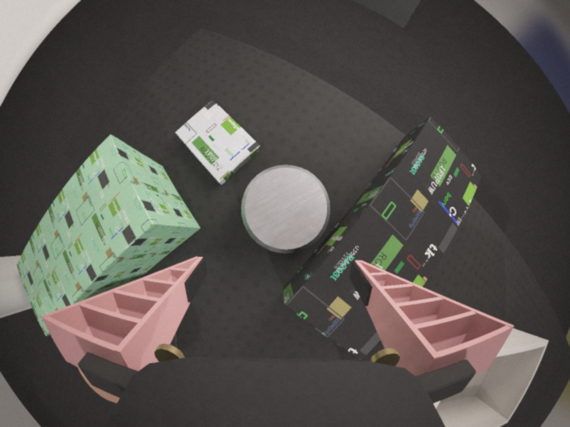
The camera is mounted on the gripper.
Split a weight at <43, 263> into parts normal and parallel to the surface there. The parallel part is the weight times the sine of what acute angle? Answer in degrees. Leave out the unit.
0
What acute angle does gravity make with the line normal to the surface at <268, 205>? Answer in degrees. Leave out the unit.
0
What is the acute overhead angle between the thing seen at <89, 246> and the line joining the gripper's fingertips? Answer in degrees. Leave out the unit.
38
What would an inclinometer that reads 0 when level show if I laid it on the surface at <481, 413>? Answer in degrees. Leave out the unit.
90
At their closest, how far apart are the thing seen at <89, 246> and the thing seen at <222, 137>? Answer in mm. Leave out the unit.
39
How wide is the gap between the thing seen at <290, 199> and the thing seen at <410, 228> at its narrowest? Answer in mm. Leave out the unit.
10
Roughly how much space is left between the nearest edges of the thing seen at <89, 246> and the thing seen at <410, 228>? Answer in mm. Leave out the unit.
111
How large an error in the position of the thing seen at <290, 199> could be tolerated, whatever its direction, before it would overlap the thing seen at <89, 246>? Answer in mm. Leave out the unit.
53
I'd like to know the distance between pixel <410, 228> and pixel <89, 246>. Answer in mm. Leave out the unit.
274
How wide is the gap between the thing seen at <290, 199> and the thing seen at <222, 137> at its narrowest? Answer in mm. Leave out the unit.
27
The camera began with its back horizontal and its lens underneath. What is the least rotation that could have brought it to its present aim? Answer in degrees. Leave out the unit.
5
